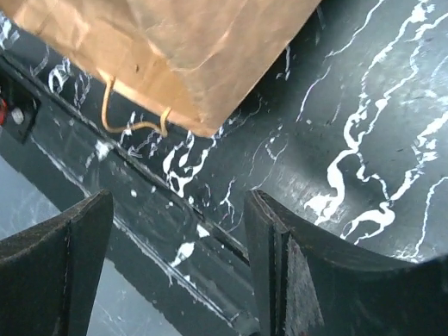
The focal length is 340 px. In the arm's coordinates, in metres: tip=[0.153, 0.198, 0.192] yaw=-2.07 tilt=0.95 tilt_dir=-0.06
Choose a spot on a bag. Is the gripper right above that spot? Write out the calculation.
Bag: at (180, 16)
Spot straight below the gripper: (284, 166)
Gap right in the image ≈ 0.004 m
Gap up in the image ≈ 0.075 m
Image right, in the arm's axes = (cos(yaw), sin(yaw)) = (cos(-2.07), sin(-2.07)) = (-0.479, -0.878)
Image up, in the arm's axes = (-sin(yaw), cos(yaw)) = (0.878, -0.479)
Move = gap right × image right + gap up × image up = 0.004 × (-0.479, -0.878) + 0.075 × (0.878, -0.479) = (0.064, -0.039) m
Goal = tip + move = (0.153, 0.198) + (0.064, -0.039) = (0.217, 0.159) m
Length of the move = √(0.064² + (-0.039)²) = 0.075 m
Lined up (within 0.02 m)? 0.075 ≥ 0.02, so no
